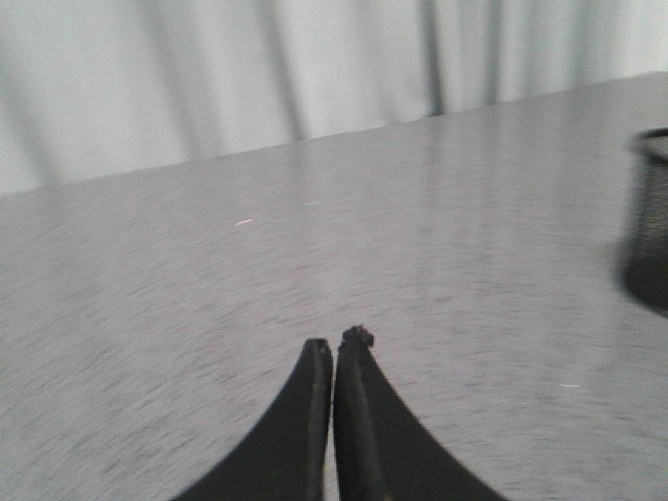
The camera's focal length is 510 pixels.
point <1, 240> distance to camera: 448 millimeters
point <572, 412> z distance from camera: 255 millimeters
less depth (point <129, 473> vs point <462, 273>): point <129, 473>
